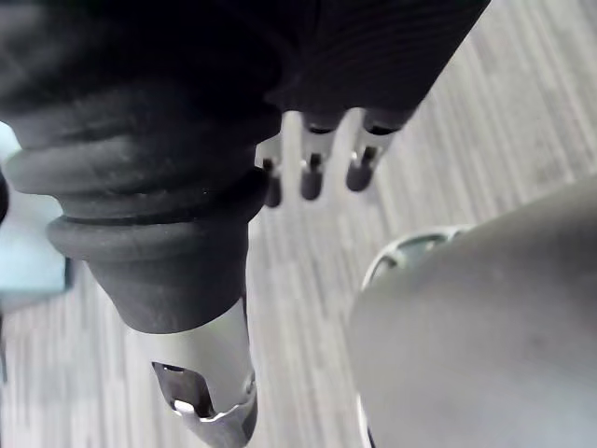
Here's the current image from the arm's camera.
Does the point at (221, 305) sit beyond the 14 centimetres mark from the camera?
No.
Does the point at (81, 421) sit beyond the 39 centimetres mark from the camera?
Yes.
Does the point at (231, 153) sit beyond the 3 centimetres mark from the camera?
Yes.
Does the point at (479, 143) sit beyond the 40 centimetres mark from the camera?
Yes.
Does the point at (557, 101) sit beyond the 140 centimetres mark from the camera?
No.
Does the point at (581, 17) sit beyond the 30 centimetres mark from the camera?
Yes.
